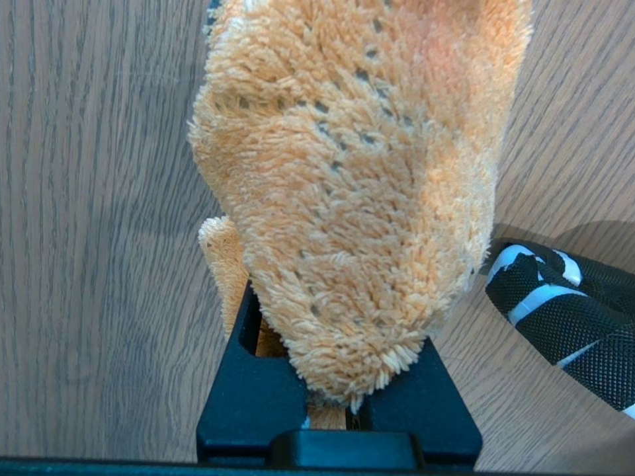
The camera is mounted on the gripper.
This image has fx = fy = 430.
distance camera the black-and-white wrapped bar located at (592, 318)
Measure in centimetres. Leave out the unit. 20
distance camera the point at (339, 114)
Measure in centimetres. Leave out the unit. 7
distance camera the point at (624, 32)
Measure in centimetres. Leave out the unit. 21
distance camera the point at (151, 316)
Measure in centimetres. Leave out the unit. 29
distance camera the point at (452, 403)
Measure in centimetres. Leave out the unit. 8
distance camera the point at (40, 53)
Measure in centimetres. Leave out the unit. 20
